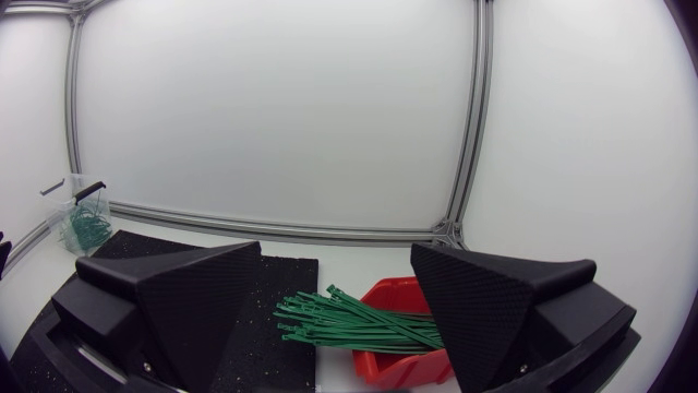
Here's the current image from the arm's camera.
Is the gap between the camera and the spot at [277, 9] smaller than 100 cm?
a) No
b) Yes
b) Yes
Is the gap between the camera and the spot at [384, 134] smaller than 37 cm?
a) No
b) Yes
a) No
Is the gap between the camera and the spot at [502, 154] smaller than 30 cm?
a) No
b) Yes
a) No
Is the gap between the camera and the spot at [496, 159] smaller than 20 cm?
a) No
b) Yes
a) No
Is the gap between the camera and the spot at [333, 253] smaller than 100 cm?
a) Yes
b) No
a) Yes
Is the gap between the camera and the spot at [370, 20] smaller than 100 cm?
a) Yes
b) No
a) Yes
